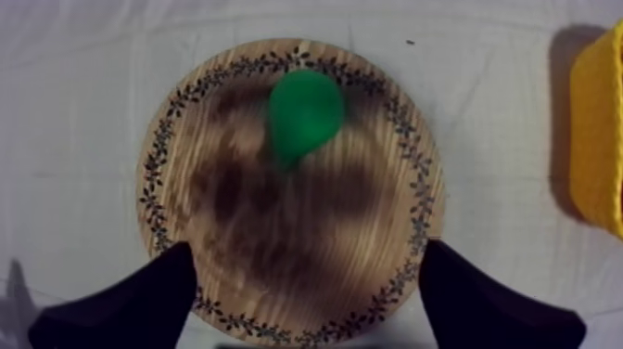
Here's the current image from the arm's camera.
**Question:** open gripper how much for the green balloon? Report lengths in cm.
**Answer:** 6.9

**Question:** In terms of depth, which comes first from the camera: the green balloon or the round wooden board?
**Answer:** green balloon

